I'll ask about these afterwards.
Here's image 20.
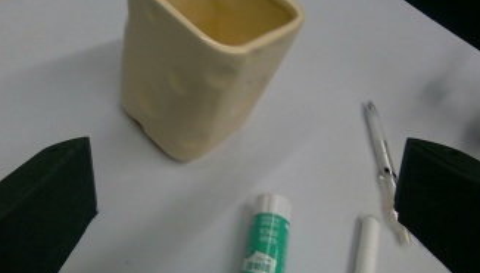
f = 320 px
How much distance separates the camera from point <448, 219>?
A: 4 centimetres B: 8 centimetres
B
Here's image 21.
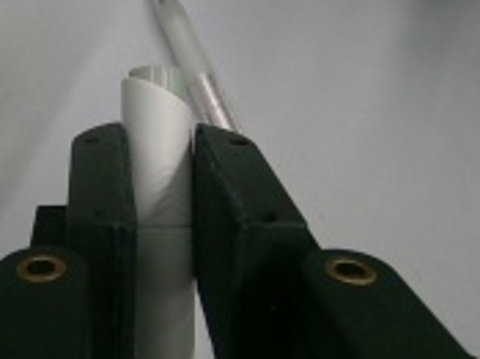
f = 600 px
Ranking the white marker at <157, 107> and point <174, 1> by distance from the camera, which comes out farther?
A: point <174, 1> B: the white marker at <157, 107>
A
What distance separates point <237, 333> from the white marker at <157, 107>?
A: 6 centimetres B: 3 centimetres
B
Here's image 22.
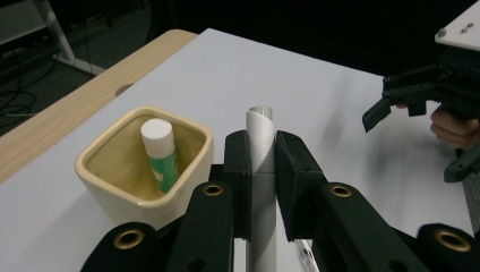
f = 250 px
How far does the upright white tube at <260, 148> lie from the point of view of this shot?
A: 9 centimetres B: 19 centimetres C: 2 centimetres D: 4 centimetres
A
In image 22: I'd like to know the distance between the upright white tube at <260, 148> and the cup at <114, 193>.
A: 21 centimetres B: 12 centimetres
B
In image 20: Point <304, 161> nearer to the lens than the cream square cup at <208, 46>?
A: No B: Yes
A
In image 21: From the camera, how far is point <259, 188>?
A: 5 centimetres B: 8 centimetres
B
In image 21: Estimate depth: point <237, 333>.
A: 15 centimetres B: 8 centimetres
B
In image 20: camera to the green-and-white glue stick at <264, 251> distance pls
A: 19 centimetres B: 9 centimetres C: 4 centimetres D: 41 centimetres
A
